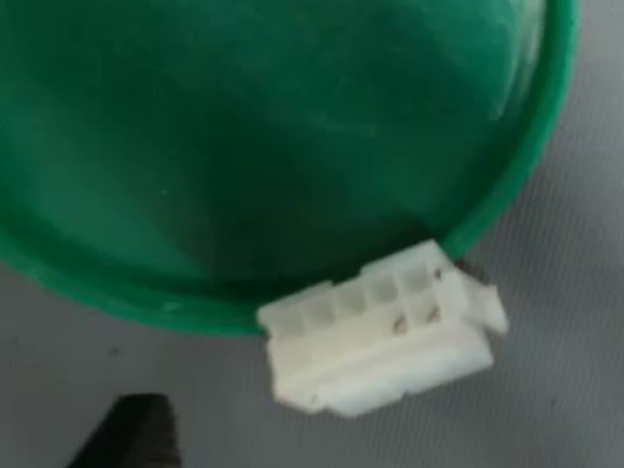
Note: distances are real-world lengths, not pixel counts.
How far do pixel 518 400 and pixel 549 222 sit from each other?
0.098 feet

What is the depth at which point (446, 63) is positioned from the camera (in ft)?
0.415

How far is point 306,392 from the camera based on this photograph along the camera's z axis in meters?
0.131

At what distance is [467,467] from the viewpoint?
16.2 centimetres

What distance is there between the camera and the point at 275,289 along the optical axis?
0.143m

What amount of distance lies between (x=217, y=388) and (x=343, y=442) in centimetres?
2.1

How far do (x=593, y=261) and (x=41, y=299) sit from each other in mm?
77

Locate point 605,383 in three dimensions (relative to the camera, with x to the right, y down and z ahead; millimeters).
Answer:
(42, 22, 153)

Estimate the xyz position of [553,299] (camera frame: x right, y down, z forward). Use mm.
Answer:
(33, 9, 147)

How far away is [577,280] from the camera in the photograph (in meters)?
0.145

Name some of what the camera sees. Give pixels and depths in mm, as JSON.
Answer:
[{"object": "white terminal", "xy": [378, 332], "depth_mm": 128}, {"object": "green lid", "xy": [194, 13], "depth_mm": 125}]

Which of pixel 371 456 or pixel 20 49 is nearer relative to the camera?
pixel 20 49

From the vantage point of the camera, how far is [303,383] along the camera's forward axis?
130 mm

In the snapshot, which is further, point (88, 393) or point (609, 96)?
point (88, 393)

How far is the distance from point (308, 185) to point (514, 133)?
2.7 cm

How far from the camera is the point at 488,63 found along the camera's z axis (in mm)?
126

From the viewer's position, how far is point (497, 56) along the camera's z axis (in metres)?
0.126
